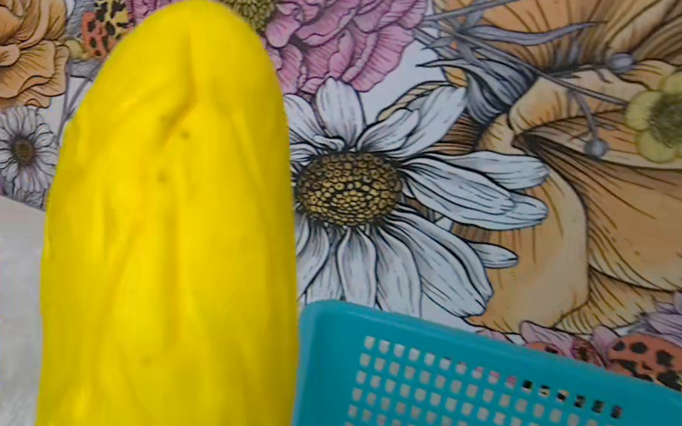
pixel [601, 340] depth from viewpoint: 0.61 m
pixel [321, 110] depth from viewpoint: 0.59 m
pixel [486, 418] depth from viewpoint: 0.47 m
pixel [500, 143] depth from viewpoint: 0.57 m
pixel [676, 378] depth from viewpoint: 0.61 m
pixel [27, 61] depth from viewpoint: 0.63 m
